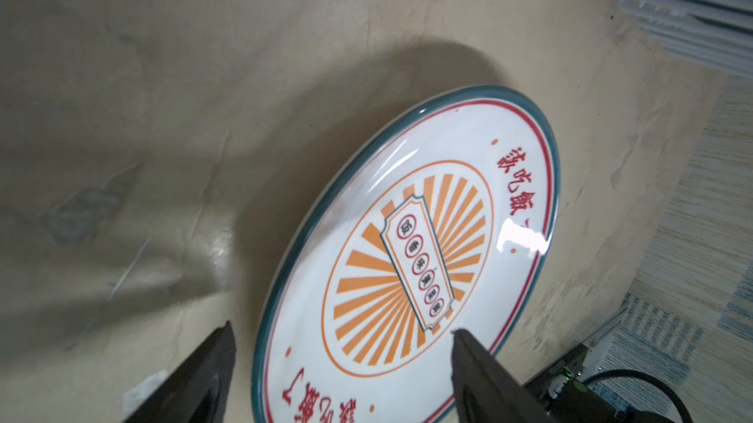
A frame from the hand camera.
> right shift needed to reach the round plate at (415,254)? Write 1 for yes and 0 for no.
1
> Would the round plate remain out ahead of the end effector after it moves 6 inches forward? Write 1 for yes and 0 for no.
0
